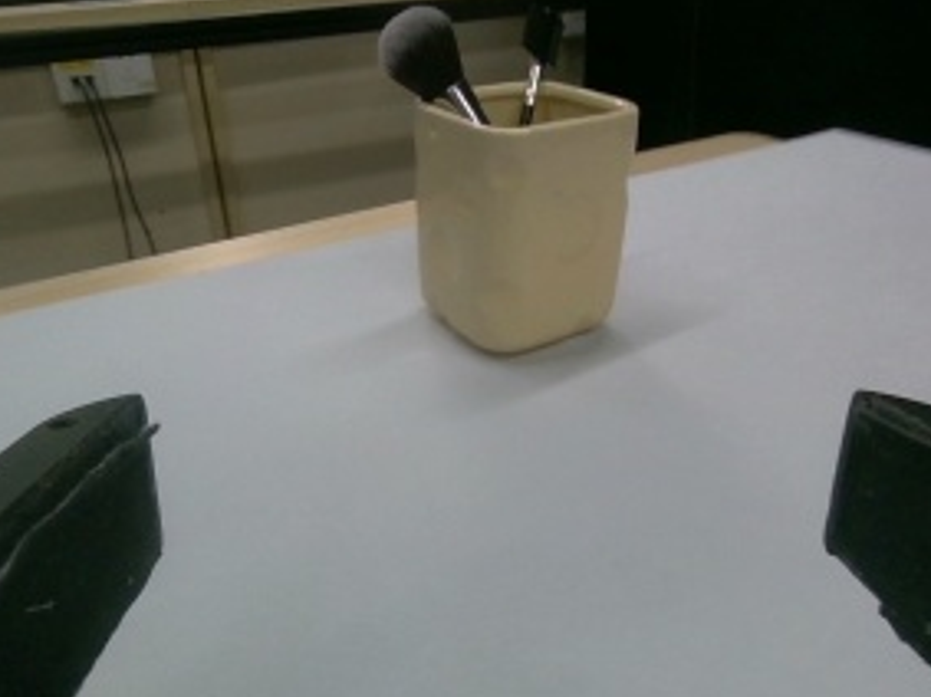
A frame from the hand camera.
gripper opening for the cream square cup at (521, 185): 94 mm
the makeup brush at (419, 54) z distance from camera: 309 mm
